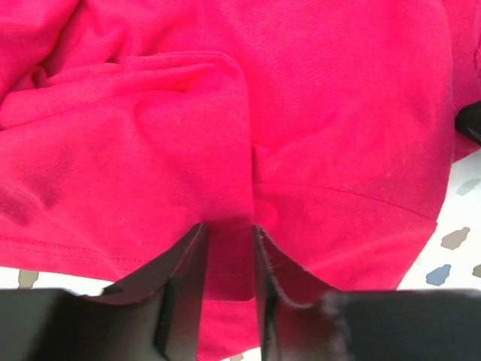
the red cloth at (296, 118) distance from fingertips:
2.9in
